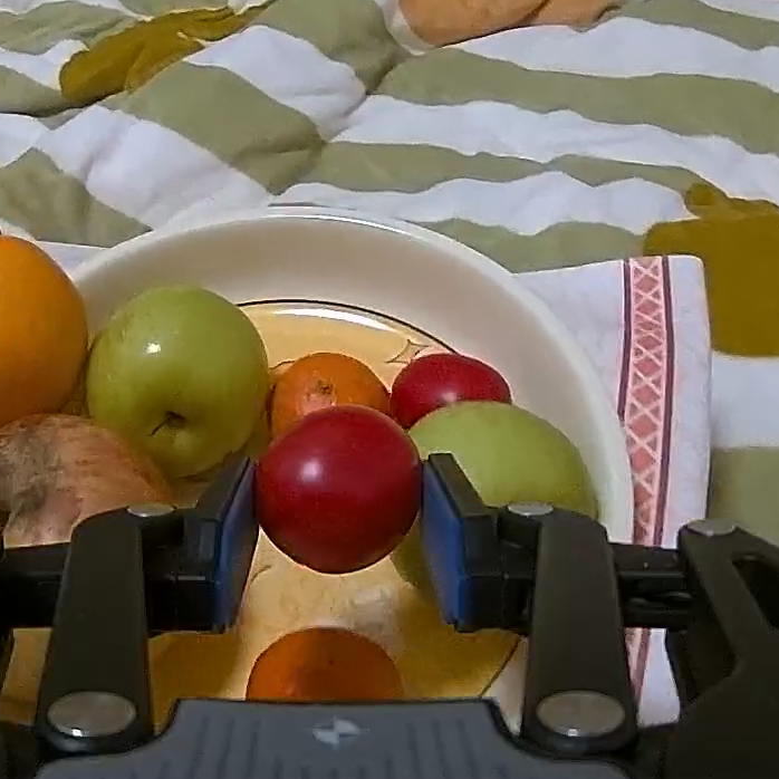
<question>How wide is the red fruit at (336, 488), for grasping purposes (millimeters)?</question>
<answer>28 mm</answer>
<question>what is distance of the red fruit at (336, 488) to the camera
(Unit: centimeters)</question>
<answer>12.9 cm</answer>
